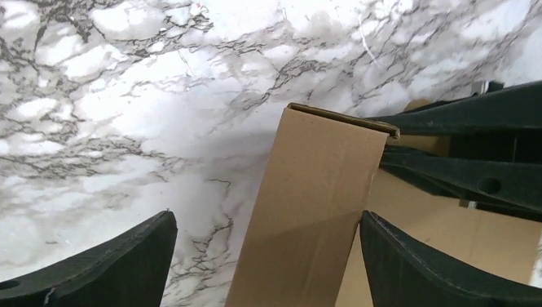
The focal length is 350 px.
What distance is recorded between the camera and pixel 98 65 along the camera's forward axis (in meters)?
0.216

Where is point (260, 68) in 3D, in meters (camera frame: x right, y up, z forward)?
(-0.007, 0.056, 0.241)

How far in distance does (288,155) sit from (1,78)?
0.561 feet

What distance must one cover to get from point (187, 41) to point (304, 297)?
0.168m

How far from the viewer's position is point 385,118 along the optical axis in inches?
8.07

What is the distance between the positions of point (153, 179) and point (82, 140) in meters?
0.047

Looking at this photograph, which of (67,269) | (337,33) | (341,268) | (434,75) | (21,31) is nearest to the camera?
(67,269)

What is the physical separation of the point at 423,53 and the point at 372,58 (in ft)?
0.149

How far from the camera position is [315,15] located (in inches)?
9.72

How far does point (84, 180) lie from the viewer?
0.725 ft

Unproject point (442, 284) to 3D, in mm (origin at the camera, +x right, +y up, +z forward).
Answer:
(37, -28, 72)

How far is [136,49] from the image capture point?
220 mm

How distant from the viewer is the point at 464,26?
280 millimetres

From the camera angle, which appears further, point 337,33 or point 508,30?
point 508,30

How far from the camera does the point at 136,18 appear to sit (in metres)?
0.219

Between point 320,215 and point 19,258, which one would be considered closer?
point 320,215

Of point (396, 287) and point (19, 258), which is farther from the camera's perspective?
point (19, 258)

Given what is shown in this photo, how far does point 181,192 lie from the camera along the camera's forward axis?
0.777 feet

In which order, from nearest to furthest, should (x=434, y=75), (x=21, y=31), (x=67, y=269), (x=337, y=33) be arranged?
1. (x=67, y=269)
2. (x=21, y=31)
3. (x=337, y=33)
4. (x=434, y=75)

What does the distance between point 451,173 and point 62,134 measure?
0.220 metres

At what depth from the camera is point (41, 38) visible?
8.15 inches

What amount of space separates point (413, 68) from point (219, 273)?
212mm

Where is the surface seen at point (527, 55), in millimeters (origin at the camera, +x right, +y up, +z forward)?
(223, 85, 300)
